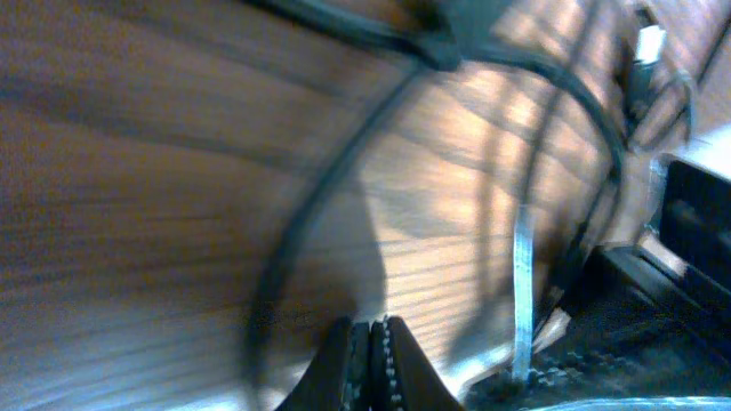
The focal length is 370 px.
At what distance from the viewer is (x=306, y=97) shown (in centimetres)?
6.6

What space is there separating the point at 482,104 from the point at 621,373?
0.103 meters

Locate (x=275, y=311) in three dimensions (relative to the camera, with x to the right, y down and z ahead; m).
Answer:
(-0.020, 0.023, 0.080)

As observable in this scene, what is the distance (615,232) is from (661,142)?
0.054 metres

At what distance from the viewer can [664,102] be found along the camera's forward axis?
17.8 cm

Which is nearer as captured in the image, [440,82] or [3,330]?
[3,330]

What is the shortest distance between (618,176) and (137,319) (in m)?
0.200

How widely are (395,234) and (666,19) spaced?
147mm

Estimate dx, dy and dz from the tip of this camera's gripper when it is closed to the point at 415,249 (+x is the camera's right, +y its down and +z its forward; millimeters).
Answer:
(14, -22, 6)

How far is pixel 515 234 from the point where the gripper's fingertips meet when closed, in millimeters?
71

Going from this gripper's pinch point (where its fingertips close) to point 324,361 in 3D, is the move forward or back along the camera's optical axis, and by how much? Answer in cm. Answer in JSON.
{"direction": "back", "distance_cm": 2.7}

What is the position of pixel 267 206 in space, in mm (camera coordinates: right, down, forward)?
(-19, 0, 69)

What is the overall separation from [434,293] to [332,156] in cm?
6.2

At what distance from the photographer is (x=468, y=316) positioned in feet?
0.446

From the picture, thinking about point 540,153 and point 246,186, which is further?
point 540,153

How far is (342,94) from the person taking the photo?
7.0cm

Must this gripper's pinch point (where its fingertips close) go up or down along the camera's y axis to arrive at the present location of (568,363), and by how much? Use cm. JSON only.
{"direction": "down", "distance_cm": 2.2}

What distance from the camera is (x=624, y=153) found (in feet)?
0.560

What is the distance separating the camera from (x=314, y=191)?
7.4cm

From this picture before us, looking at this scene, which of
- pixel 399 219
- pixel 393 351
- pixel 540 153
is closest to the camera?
pixel 393 351

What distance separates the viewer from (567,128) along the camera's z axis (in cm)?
12.8

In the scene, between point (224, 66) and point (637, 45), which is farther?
point (637, 45)

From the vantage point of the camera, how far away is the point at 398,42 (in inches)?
2.88

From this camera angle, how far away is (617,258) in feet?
0.534

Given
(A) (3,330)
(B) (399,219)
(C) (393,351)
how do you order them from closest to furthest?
(A) (3,330) → (C) (393,351) → (B) (399,219)

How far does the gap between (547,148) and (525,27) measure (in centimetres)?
4.5

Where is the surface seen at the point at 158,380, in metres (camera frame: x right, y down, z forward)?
(-0.039, 0.033, 0.069)
